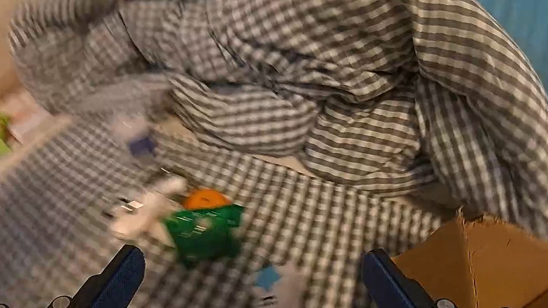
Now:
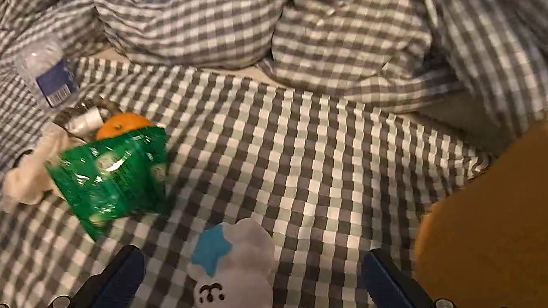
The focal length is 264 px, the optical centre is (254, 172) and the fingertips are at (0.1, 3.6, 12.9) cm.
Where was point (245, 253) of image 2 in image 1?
[289, 281]
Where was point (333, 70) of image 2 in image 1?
[348, 166]
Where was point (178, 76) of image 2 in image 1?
[239, 160]
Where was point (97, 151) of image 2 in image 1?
[198, 215]
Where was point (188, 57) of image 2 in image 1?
[246, 146]
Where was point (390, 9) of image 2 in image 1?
[393, 121]
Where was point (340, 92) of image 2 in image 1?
[352, 182]
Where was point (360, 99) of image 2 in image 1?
[365, 187]
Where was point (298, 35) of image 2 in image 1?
[326, 138]
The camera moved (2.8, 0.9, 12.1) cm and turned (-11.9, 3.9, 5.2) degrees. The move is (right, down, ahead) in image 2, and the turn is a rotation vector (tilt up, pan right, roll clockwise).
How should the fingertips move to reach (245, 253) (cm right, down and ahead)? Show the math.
Same point in image 1: (289, 281)
Lens distortion: too large to triangulate
Estimated depth: about 12.9 cm
Right of the camera: about -0.5 cm
Down from the camera: about 4.1 cm
Offset = (right, down, depth) - fingertips = (-0.5, 4.1, 12.9) - (0.1, 3.6, 12.9) = (-0.6, 0.5, 0.0) cm
Between the fingers? yes
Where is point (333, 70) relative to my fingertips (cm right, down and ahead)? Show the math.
Same point in image 1: (348, 166)
Lens distortion: too large to triangulate
Estimated depth: about 25.3 cm
Right of the camera: about 8.3 cm
Down from the camera: about -10.7 cm
Offset = (right, down, depth) - fingertips = (8.3, -10.7, 25.3) - (0.1, 3.6, 12.9) = (8.2, -14.3, 12.4) cm
Between the fingers? no
